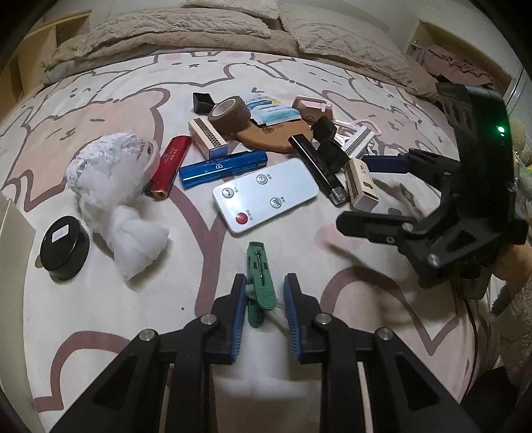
Prompt: Can you estimate how far the wadded cloth at (113, 187) is from the peg at (260, 283) (centimetres)?
Response: roughly 10.9 centimeters

Prompt: What's the camera depth reading for the remote control at (265, 195) (centimetres)?
Response: roughly 15.5 centimeters

Prompt: Given the wadded cloth at (113, 187) and the cork mat at (276, 138), return the one closer to the camera.
Response: the wadded cloth

Prompt: how long the peg at (260, 283) in real life
(in centimetres)
Response: roughly 5.2 centimeters

Prompt: distance the cork mat at (276, 138) and the remote control at (265, 195)
(in centimetres)
Response: roughly 8.4 centimeters

